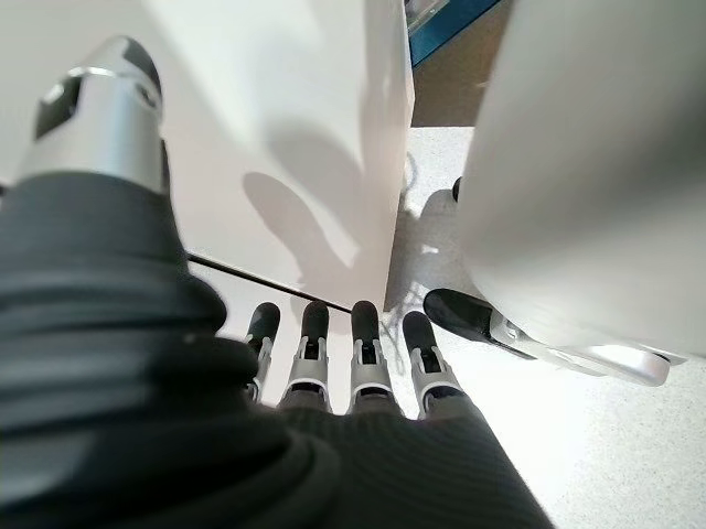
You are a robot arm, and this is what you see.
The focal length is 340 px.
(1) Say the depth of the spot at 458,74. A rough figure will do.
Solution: About 26 inches from the camera.
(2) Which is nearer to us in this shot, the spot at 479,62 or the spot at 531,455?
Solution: It looks like the spot at 531,455 is nearer.
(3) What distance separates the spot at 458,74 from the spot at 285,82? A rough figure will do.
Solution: Looks like 23 inches.
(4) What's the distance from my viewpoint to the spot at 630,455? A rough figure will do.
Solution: Maybe 18 inches.
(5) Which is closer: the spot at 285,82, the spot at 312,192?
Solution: I'd say the spot at 285,82.
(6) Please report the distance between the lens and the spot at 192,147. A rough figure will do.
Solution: It's 5 inches away.
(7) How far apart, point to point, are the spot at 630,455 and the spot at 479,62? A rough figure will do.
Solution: I'd say 26 inches.
